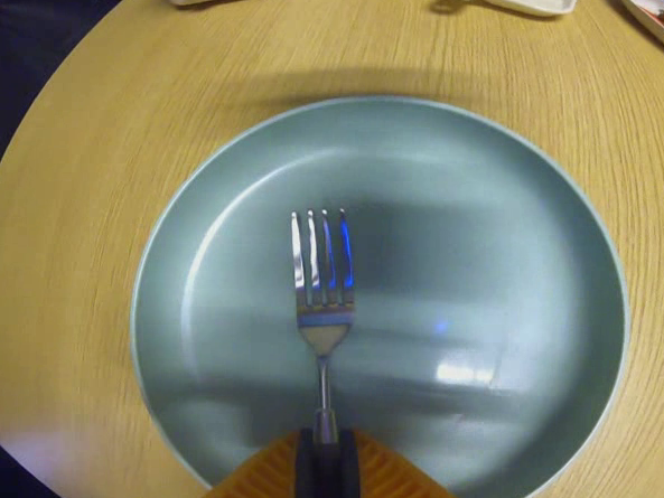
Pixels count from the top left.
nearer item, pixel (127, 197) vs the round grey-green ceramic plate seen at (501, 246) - the round grey-green ceramic plate seen at (501, 246)
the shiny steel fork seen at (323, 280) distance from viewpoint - 15.8 cm
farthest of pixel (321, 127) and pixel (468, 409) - pixel (321, 127)
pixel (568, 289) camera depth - 13.1 cm
